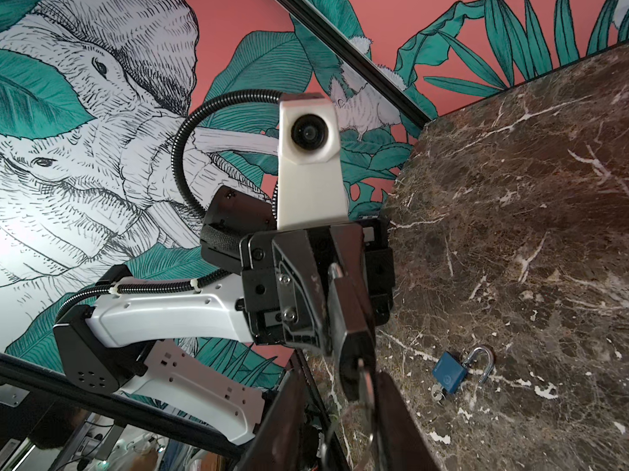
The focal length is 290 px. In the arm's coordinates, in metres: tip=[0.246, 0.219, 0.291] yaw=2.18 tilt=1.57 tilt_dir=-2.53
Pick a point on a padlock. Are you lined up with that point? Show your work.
Padlock: pixel (451, 371)
Going straight down, the gripper lands at: (343, 394)
Gap right in the picture ~ -0.090 m (as if seen from straight overhead; perspective puts the point's pixel right of the landing spot)
Gap up in the picture ~ 0.186 m
Picture right, in the arm's axes = (cos(yaw), sin(yaw)) = (cos(2.18), sin(2.18)) = (-0.572, 0.820)
Picture up, in the arm's axes = (-sin(yaw), cos(yaw)) = (-0.820, -0.572)
Move = gap right * picture right + gap up * picture up = -0.090 * (-0.572, 0.820) + 0.186 * (-0.820, -0.572) = (-0.101, -0.180) m
Target = tip + move = (0.246, 0.219) + (-0.101, -0.180) = (0.145, 0.039) m
Distance to move = sqrt((-0.101)**2 + (-0.180)**2) = 0.206 m
Lined up (within 0.02 m)? 0.206 >= 0.02, so no
